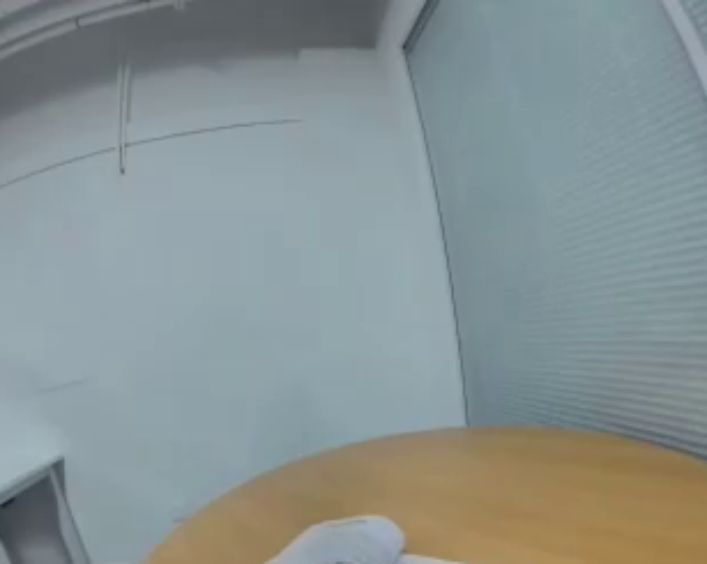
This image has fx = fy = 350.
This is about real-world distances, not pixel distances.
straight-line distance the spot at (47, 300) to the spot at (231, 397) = 1.03 meters
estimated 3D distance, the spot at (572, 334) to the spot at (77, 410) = 1.99 meters
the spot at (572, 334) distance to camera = 0.85 meters
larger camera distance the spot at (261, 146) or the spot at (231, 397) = the spot at (261, 146)
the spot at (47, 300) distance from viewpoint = 1.39 meters
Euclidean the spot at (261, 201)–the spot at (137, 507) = 1.59 meters
